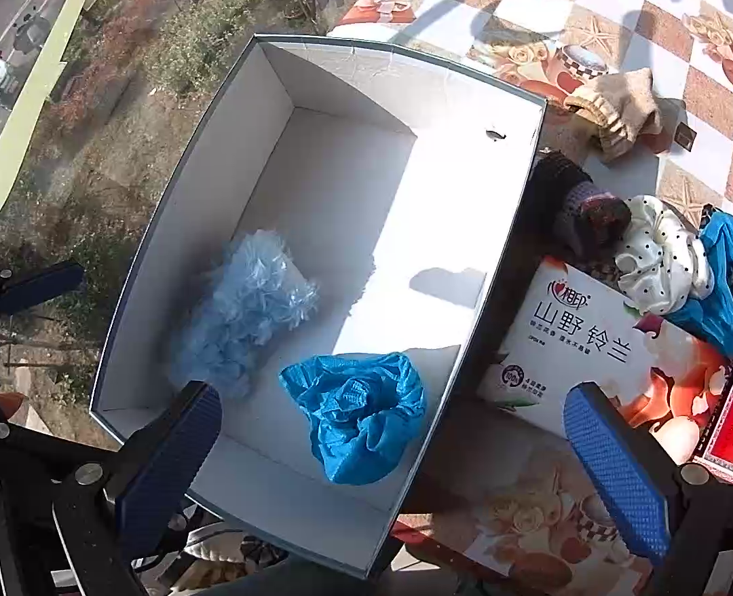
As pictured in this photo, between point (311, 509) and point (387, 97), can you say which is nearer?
point (311, 509)

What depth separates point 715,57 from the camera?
260mm

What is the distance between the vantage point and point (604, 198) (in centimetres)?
22.1

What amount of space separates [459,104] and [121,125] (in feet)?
4.710

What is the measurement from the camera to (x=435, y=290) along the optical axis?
29.5cm

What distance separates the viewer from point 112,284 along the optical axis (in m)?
1.216

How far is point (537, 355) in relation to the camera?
0.712ft

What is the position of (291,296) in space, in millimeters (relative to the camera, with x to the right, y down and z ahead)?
(-52, 0, 285)

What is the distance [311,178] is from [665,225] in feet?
0.906

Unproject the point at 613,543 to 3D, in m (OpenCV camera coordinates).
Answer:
(0.184, 0.195, 0.241)

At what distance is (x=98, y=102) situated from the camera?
4.129 ft

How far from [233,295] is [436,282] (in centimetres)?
14.2

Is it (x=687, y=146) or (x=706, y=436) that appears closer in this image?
(x=706, y=436)

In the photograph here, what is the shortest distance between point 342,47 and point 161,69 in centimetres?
137.7

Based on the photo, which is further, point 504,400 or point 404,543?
point 404,543

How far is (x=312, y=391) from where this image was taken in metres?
0.270

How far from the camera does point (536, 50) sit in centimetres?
30.1
